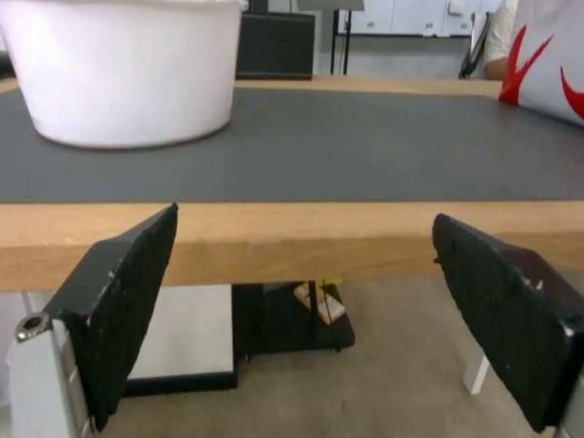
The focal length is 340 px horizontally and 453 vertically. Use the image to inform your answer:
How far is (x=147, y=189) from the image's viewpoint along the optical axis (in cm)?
23.3

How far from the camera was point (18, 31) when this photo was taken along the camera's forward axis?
24.4cm

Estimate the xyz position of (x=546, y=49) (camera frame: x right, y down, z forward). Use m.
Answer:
(0.369, -0.185, 0.499)

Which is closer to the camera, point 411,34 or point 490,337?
point 490,337

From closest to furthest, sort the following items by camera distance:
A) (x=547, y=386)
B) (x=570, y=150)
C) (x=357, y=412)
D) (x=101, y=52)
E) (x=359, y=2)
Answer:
(x=547, y=386) → (x=101, y=52) → (x=570, y=150) → (x=357, y=412) → (x=359, y=2)

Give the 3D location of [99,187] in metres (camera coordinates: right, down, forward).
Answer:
(-0.137, -0.017, 0.230)

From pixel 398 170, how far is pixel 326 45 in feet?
9.31

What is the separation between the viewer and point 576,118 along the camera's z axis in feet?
1.50

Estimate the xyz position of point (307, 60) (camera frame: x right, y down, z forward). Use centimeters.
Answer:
(2.9, -24.4, 69.0)

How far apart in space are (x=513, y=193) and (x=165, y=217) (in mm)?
265

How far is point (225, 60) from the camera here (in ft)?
1.04

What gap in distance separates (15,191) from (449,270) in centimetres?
26.7

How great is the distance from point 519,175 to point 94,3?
0.36m

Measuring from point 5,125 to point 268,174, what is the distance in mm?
284

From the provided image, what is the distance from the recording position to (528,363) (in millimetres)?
83

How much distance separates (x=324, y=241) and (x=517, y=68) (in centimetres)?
53.6

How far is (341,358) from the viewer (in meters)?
1.22

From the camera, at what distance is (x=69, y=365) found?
73mm

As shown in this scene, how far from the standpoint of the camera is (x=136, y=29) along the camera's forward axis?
24.5 cm

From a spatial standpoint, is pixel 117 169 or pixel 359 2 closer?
pixel 117 169

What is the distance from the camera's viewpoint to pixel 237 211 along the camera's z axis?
219 millimetres

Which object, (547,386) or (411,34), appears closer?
(547,386)

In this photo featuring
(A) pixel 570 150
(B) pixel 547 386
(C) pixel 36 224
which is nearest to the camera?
(B) pixel 547 386
